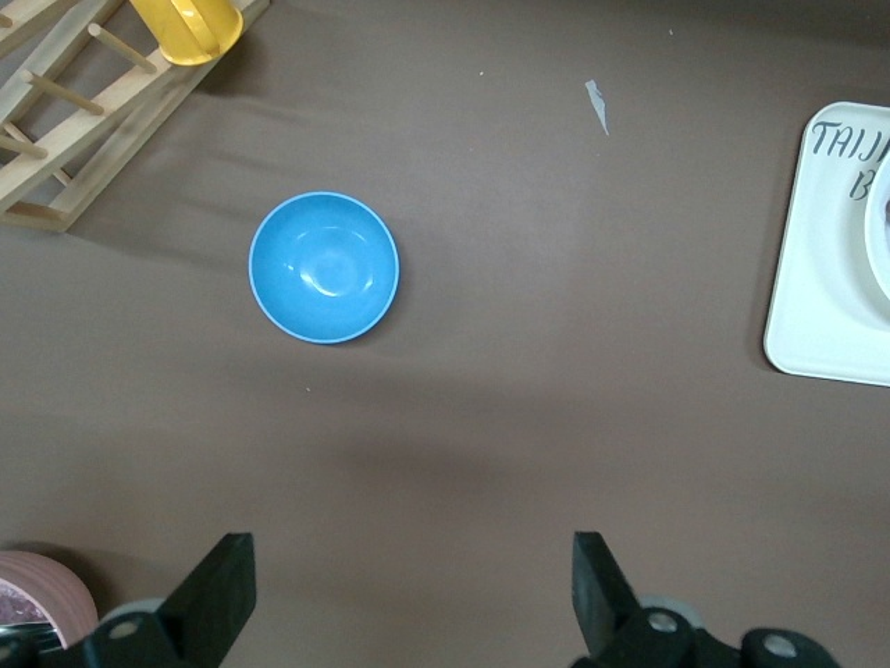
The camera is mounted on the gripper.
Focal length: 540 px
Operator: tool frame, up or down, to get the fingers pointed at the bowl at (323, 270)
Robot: Shift up.
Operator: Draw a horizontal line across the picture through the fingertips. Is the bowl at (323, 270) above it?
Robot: Yes.
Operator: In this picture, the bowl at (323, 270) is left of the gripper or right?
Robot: Pretty sure it's left.
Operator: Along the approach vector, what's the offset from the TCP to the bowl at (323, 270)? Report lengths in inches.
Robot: 14.4 inches more.
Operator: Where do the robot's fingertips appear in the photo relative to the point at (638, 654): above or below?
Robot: In the photo, the robot's fingertips are above the point at (638, 654).
